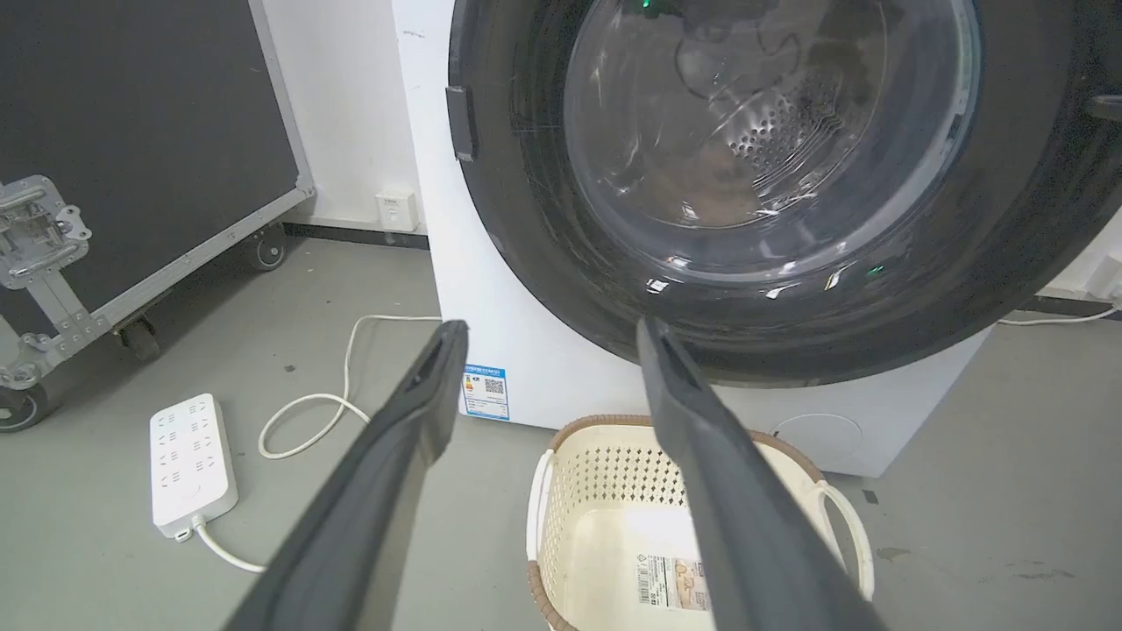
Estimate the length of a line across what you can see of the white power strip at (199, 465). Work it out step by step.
Actual size ≈ 11.1 cm
Edges: (151, 475), (229, 460)
Apparent size = √((229 − 151)² + (475 − 460)²) = 79 px
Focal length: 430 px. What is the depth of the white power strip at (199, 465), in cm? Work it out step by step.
Distance = focal length × actual size ÷ apparent size = 430 × 11.1 ÷ 79 = 60.4 cm
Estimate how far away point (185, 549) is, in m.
0.530
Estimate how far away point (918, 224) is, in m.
0.346
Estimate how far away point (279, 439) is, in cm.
67.1
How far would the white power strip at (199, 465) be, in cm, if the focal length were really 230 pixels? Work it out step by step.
Distance = focal length × actual size ÷ apparent size = 230 × 11.1 ÷ 79 = 32.3 cm
